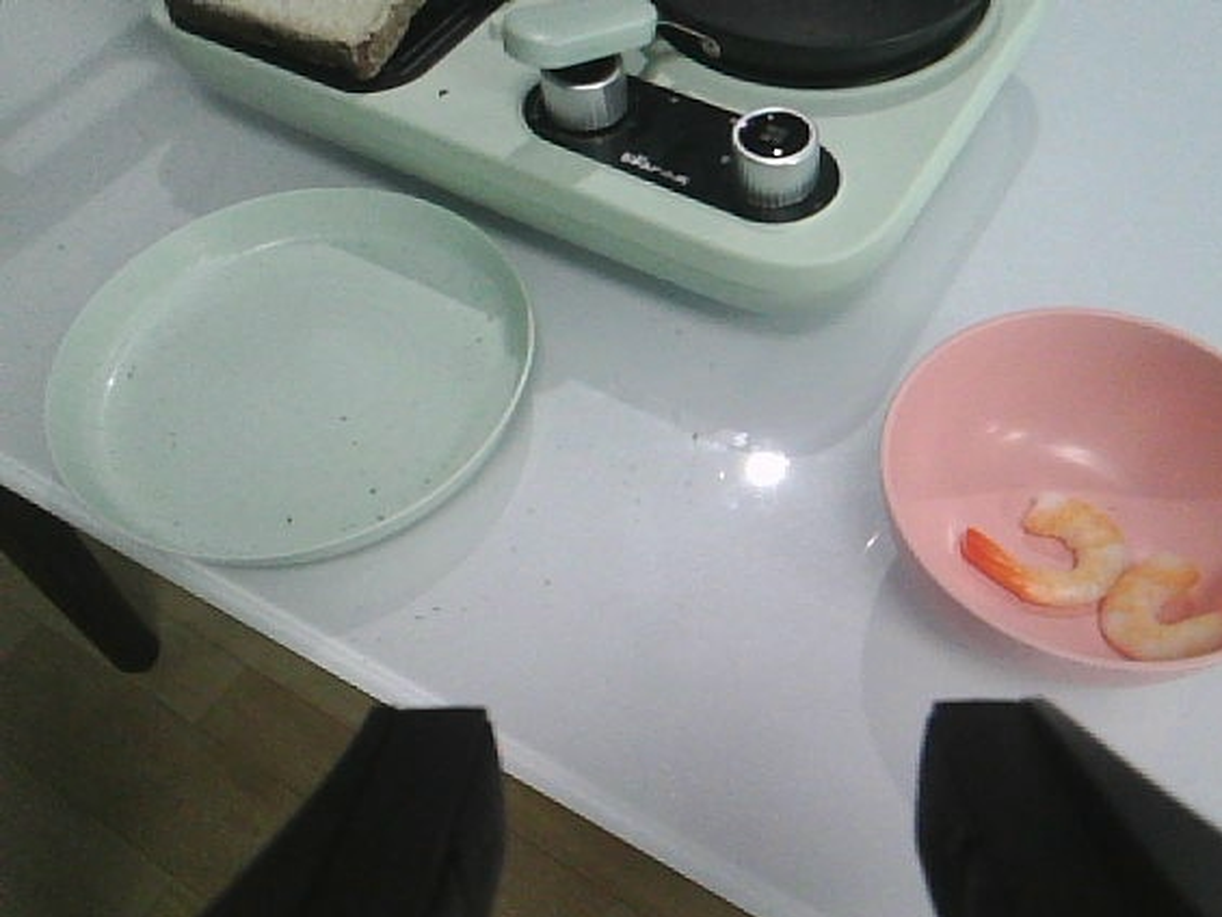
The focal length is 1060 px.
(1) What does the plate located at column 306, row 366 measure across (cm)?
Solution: Roughly 18.4 cm.
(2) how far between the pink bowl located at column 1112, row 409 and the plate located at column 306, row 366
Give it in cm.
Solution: Roughly 31.0 cm.
